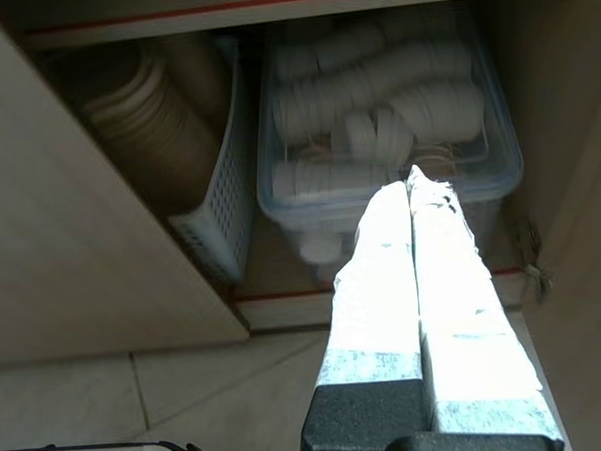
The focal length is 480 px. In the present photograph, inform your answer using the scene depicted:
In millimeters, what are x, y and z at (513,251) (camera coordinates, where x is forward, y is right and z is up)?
(629, 296, -36)

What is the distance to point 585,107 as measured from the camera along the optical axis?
0.38 meters

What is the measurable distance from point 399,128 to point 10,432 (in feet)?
2.40

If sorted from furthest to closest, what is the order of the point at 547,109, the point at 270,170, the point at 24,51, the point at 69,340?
the point at 69,340
the point at 270,170
the point at 547,109
the point at 24,51

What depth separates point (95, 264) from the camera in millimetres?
535

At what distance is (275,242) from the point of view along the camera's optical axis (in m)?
0.77

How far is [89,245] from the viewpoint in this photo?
19.80 inches

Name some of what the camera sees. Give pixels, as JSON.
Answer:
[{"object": "clear plastic tub", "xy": [502, 167]}]

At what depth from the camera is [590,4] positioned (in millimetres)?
343

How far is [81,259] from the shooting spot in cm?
52.6

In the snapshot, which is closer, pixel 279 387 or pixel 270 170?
pixel 270 170

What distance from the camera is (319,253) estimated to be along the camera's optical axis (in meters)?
0.63

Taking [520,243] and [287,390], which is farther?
[287,390]

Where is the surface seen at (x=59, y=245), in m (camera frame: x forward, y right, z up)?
(0.505, -0.233, -0.020)

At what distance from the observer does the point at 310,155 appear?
594 millimetres

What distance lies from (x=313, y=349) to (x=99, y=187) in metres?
0.44

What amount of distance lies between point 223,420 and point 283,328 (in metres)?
0.16

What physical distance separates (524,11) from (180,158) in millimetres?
431
